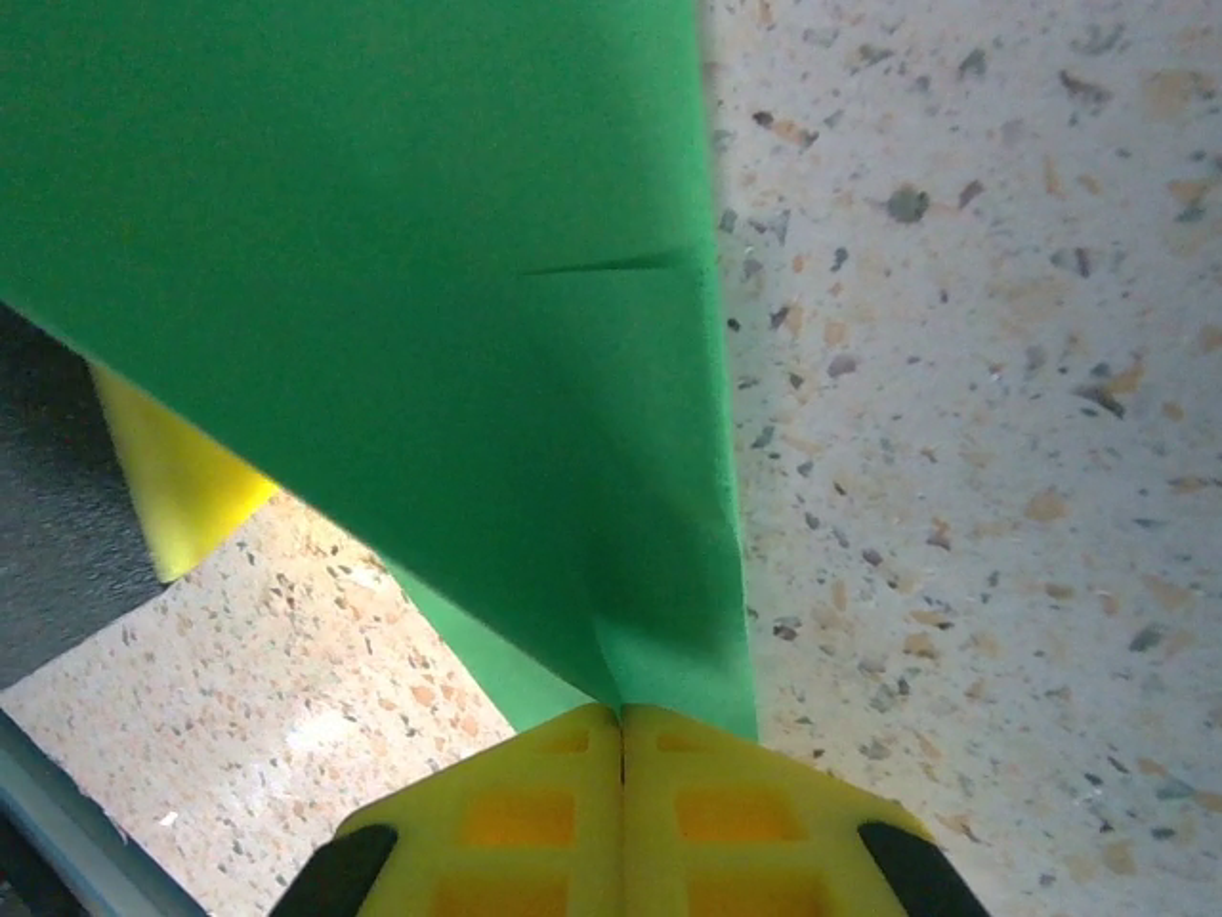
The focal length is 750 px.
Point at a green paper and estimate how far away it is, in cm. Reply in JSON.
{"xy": [392, 239], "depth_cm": 8.7}
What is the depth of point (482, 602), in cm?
9.1
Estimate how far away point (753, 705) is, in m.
0.090
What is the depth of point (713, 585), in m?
0.089
